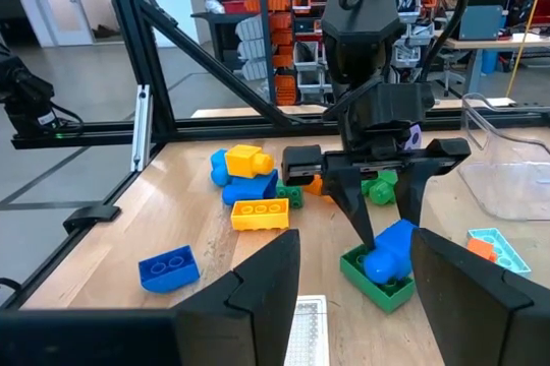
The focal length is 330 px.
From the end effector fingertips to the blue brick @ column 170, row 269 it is 0.26 m.
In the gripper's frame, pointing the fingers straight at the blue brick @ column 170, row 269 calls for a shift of 0.15 m left and 0.13 m down.
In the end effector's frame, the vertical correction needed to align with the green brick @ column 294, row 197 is 0.10 m down.
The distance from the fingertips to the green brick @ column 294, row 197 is 0.30 m.
